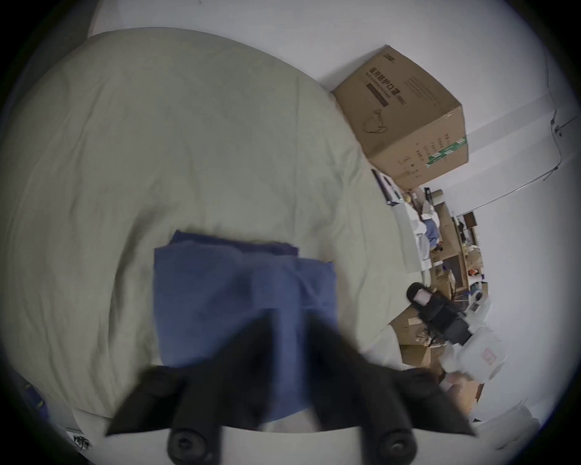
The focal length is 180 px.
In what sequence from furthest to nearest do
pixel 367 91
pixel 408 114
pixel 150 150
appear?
pixel 367 91 → pixel 408 114 → pixel 150 150

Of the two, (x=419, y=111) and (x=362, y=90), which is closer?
(x=419, y=111)

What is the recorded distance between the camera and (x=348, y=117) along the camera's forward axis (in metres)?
0.756

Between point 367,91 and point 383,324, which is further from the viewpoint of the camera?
point 367,91

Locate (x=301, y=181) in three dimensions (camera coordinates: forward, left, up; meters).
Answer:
(0.332, -0.021, 0.099)

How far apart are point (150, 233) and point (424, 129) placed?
0.844 m

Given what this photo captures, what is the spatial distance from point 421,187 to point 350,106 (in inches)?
36.73

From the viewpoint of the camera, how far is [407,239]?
0.575 metres

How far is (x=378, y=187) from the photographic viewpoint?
2.012 ft

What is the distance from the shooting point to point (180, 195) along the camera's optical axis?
7.45 inches

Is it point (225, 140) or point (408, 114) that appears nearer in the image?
point (225, 140)

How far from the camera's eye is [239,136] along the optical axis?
0.278 metres

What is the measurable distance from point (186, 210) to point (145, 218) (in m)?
0.052

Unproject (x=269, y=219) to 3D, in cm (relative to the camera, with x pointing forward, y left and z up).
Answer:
(25.8, 3.1, 1.9)

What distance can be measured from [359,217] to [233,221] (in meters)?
0.329

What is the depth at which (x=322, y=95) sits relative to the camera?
0.665 metres

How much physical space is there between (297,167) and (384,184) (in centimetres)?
49.6

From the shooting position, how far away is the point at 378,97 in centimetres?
60.5

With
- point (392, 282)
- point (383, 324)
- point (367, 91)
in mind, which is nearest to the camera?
point (383, 324)

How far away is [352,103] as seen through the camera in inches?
28.77

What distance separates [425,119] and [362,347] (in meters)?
0.781

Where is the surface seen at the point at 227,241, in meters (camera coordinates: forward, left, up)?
(0.206, 0.077, -0.010)

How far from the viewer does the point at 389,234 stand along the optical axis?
0.533 metres
